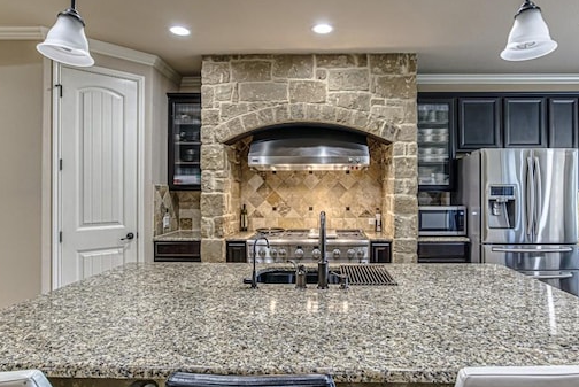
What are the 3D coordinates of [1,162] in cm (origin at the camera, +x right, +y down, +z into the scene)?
(-239, -26, 338)

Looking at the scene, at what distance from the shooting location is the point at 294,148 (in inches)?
150

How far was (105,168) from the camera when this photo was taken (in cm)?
364

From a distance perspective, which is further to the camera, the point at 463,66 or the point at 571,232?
the point at 463,66

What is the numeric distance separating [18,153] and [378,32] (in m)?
3.18

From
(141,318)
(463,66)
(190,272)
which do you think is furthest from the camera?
(463,66)

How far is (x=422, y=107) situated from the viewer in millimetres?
4024

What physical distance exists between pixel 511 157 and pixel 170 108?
352 centimetres

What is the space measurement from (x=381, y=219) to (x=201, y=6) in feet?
9.06

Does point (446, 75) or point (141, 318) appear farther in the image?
point (446, 75)

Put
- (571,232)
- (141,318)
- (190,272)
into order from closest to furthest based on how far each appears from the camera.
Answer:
(141,318)
(190,272)
(571,232)

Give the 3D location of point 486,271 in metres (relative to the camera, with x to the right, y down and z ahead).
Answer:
(1.15, 0.45, 2.11)

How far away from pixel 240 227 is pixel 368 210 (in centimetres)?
149

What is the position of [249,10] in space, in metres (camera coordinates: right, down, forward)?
(-0.29, -1.35, 2.84)

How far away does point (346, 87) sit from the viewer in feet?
11.9

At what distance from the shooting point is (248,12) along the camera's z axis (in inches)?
112

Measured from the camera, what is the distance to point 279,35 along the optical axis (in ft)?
10.6

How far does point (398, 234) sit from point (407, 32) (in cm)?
183

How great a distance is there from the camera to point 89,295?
5.75ft

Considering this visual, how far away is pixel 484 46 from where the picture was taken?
337 cm

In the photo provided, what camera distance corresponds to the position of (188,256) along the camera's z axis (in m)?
3.84

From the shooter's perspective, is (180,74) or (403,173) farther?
(180,74)

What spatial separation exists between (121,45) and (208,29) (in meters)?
0.99
